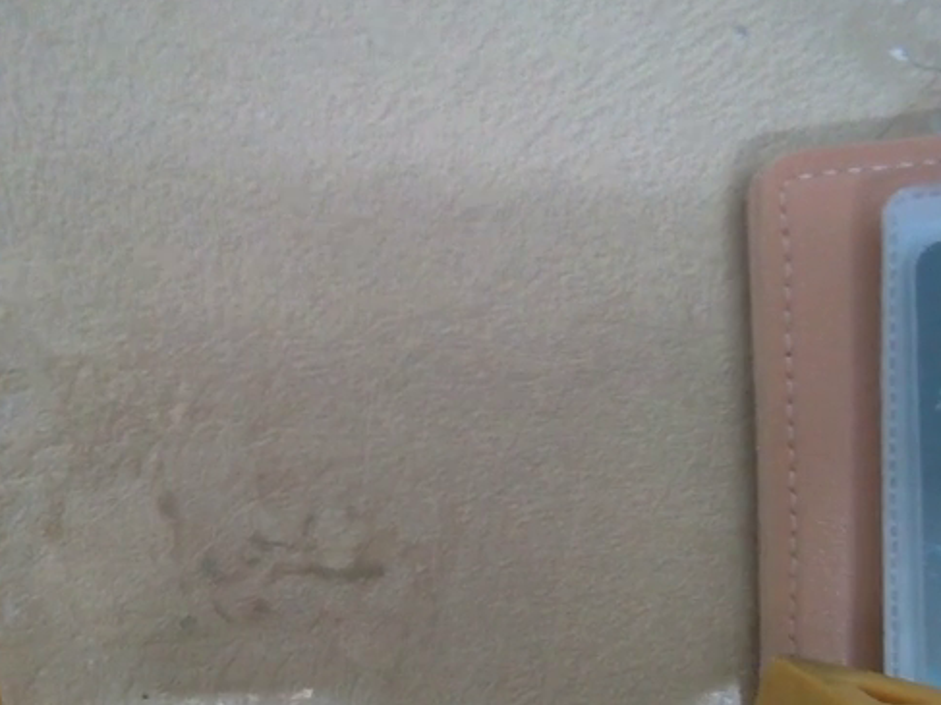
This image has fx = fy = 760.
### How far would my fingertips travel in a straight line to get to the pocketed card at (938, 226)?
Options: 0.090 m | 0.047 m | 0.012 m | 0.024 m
0.090 m

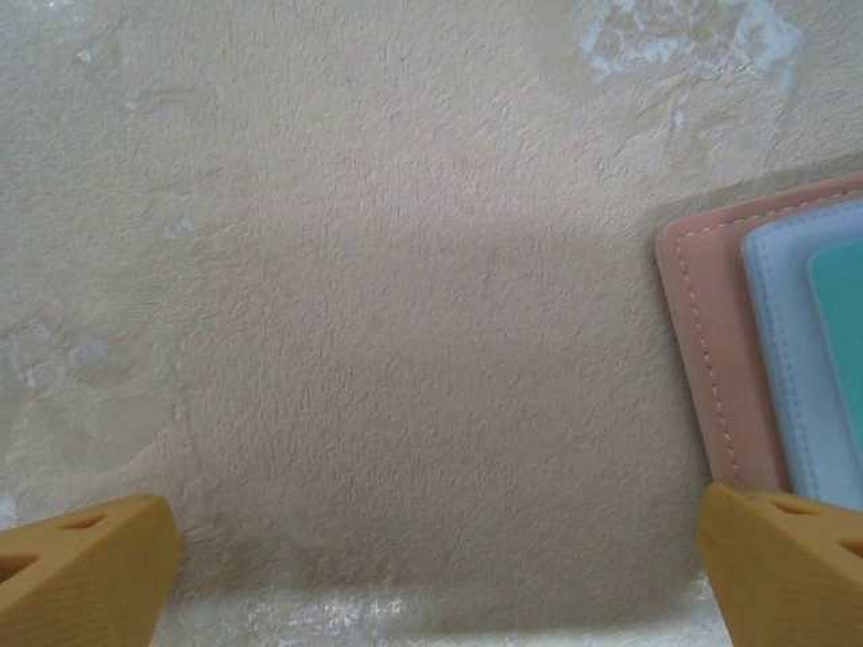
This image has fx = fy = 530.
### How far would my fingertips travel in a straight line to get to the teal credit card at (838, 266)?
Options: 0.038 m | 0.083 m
0.083 m

